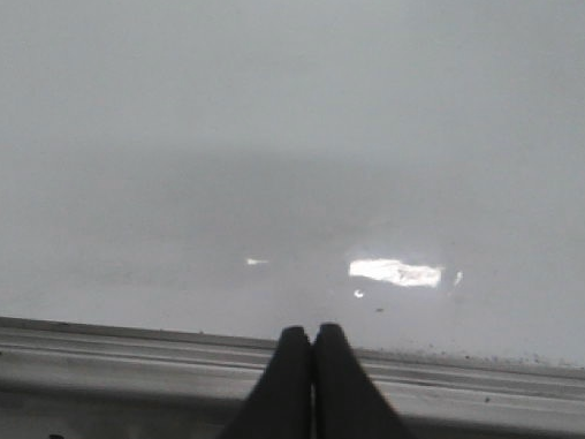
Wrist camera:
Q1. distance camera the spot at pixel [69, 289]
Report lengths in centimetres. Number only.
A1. 17.4

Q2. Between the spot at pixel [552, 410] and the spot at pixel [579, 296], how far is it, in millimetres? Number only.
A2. 35

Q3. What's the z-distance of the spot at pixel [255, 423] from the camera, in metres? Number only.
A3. 0.078

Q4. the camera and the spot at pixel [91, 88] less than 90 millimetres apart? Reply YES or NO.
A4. NO

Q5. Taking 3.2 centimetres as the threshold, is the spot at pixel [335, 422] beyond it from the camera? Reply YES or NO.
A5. YES

